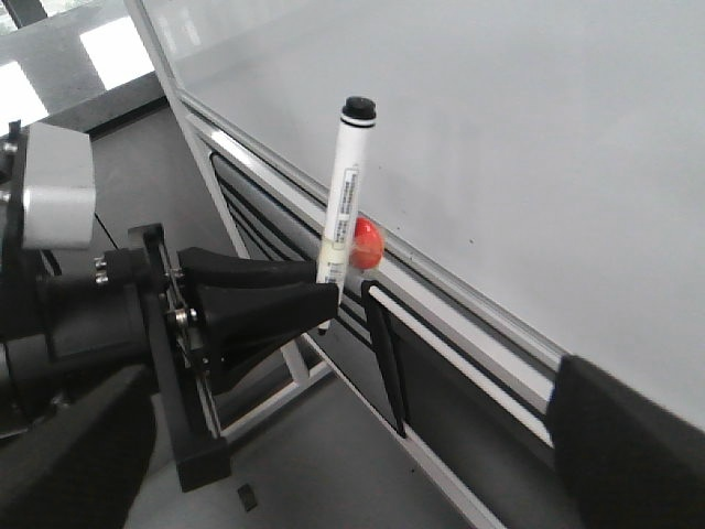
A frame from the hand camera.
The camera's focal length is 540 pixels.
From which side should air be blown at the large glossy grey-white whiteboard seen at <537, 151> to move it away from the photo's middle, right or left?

Left

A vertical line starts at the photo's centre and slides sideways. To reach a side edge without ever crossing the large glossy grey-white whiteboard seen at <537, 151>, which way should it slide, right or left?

Left

